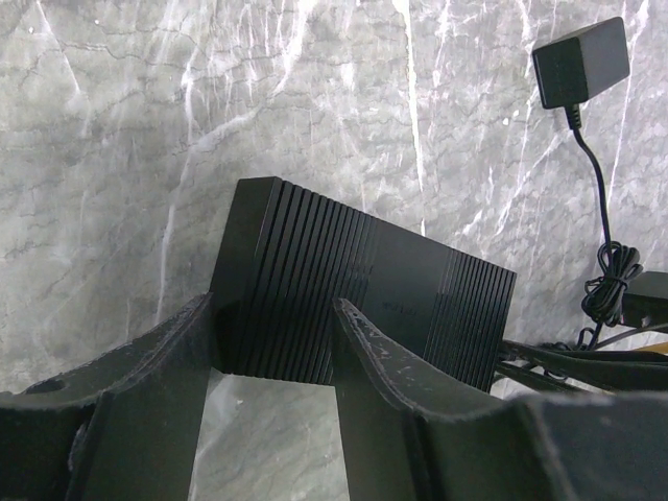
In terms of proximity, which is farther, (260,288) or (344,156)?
(344,156)

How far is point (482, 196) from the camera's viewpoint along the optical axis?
25.0 cm

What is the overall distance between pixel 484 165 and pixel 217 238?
0.509ft

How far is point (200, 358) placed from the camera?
124mm

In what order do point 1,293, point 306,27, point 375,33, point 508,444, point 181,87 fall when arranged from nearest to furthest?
point 508,444 < point 1,293 < point 181,87 < point 306,27 < point 375,33

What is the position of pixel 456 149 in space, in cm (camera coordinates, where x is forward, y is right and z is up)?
(23.5, 6.1, 5.1)

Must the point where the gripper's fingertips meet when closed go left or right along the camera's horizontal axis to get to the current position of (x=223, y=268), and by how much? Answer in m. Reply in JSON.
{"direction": "left", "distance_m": 0.018}

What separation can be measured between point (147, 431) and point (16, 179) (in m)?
0.09

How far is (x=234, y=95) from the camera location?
0.534 ft

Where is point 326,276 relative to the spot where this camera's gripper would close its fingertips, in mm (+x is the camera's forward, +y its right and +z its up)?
(12, 17, 9)

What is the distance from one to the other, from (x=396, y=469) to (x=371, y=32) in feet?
0.60

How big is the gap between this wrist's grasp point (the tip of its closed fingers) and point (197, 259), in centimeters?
3.4

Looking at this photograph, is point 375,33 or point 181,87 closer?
point 181,87

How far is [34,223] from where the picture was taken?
5.03 inches

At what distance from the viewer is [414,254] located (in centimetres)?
18.5

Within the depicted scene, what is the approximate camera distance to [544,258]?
0.29 m

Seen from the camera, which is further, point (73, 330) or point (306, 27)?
point (306, 27)

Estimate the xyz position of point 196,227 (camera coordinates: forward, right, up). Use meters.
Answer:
(0.158, -0.049, 0.008)

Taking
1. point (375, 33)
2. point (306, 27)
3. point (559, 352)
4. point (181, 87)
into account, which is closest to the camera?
point (181, 87)

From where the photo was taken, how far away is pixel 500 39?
24.9 centimetres

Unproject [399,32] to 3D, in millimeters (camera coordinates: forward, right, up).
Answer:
(207, 29, 98)

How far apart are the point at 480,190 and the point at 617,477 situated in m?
0.23

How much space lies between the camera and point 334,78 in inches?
7.42

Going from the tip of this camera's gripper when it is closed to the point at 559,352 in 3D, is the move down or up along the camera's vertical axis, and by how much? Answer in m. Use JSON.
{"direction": "down", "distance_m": 0.033}

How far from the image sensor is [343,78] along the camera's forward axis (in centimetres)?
19.1

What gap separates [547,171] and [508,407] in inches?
10.88

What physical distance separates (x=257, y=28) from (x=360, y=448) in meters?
0.15
